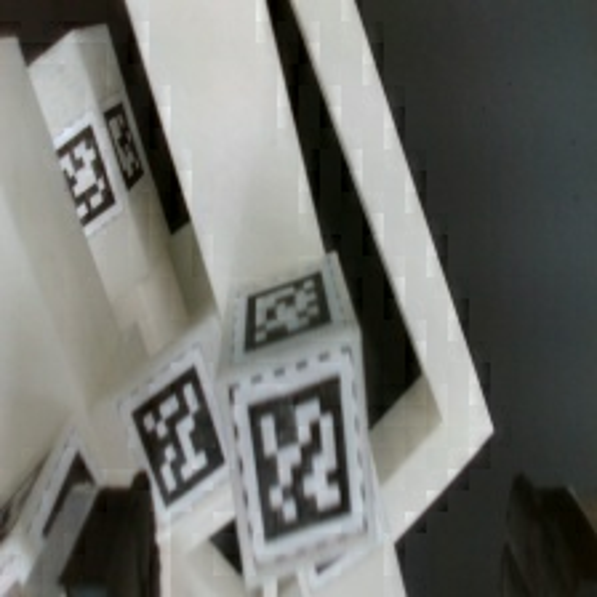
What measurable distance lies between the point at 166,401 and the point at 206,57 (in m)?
0.057

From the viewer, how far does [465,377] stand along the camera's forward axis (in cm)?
20.7

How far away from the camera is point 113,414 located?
4.95 inches

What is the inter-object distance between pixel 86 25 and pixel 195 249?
0.241ft

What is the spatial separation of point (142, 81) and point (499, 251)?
0.615 ft

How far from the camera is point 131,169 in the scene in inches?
7.43

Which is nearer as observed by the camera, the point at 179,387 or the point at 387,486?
the point at 179,387

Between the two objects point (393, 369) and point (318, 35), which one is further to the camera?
point (393, 369)

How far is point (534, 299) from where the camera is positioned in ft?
0.764

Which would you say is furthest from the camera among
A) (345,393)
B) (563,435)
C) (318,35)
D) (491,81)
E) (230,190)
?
(563,435)

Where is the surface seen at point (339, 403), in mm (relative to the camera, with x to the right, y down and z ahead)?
(8, 13, 92)

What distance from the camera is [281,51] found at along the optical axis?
198 mm

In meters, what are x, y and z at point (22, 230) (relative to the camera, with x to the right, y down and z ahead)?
(-0.077, -0.010, 0.116)

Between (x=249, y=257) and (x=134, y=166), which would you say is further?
(x=134, y=166)

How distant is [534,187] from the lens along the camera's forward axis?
22.1 centimetres

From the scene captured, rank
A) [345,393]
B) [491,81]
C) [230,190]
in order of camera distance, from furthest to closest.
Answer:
[491,81]
[230,190]
[345,393]

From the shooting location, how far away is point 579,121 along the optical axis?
0.217 meters

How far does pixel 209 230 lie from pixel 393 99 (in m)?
0.122

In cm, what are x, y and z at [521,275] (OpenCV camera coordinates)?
(11.9, -0.6, 23.0)

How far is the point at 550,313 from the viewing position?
0.235m

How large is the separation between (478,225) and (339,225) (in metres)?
0.074

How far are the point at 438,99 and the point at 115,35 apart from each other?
0.153 metres

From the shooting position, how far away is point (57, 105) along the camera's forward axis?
0.561ft
